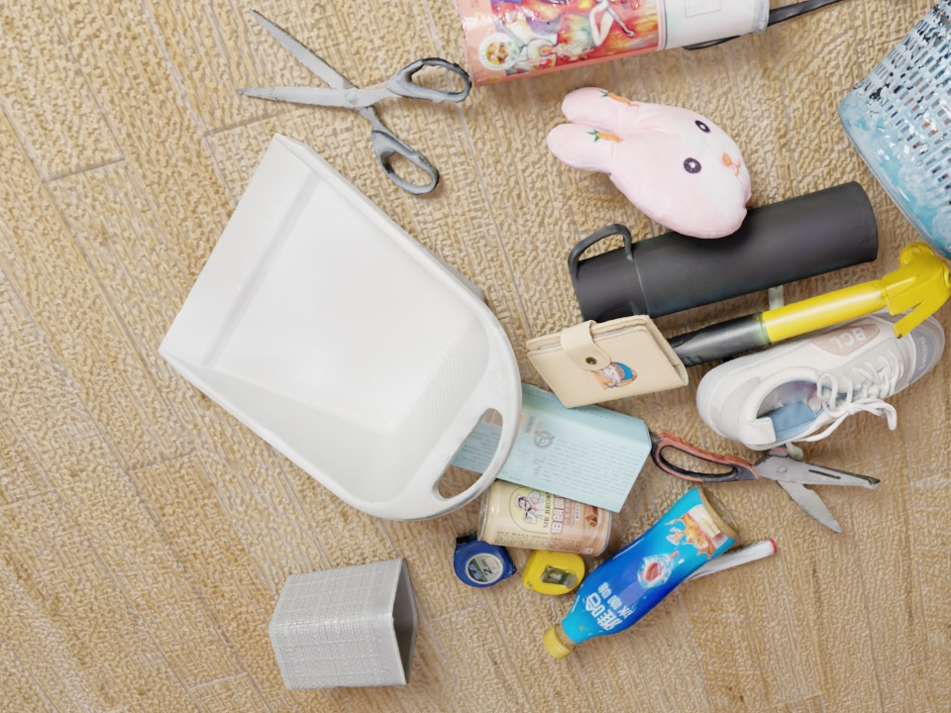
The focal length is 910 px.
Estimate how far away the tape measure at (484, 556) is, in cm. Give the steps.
Edge pixels: (453, 566), (515, 566)
True span parallel to the image plane ≈ 6.0 cm
Span in pixels = 515 − 453 = 62 px
Distance from the camera = focal length × true span / span in pixels = 910 × 6.0 / 62 = 88.1 cm
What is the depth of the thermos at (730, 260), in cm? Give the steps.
Edge pixels: (572, 282), (877, 227)
True span parallel to the image plane ≈ 25.0 cm
Span in pixels = √((877 − 572)² + (282 − 227)²) = 310 px
Distance from the camera = focal length × true span / span in pixels = 910 × 25.0 / 310 = 73.4 cm
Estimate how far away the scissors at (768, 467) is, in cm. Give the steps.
Edge pixels: (652, 437), (878, 484)
True span parallel to the image plane ≈ 21.4 cm
Span in pixels = √((878 − 652)² + (484 − 437)²) = 231 px
Distance from the camera = focal length × true span / span in pixels = 910 × 21.4 / 231 = 84.3 cm
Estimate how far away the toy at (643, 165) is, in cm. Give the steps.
Edge pixels: (560, 106), (749, 200)
True span parallel to the image plane ≈ 15.8 cm
Span in pixels = √((749 − 560)² + (200 − 106)²) = 211 px
Distance from the camera = focal length × true span / span in pixels = 910 × 15.8 / 211 = 68.1 cm
